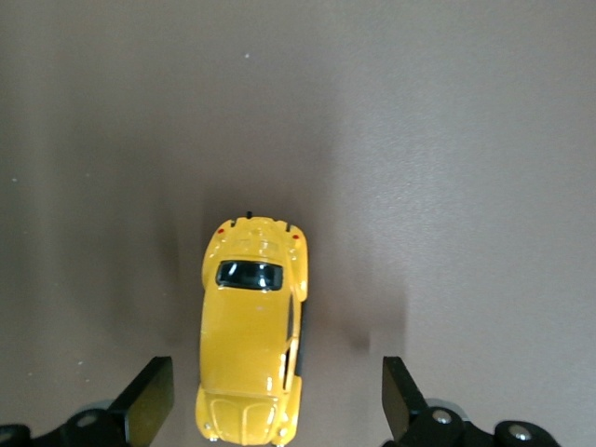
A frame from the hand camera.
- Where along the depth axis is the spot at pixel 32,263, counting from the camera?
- roughly 17.4 centimetres
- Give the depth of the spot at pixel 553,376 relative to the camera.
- roughly 16.9 centimetres
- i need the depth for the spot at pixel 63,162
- roughly 16.7 centimetres
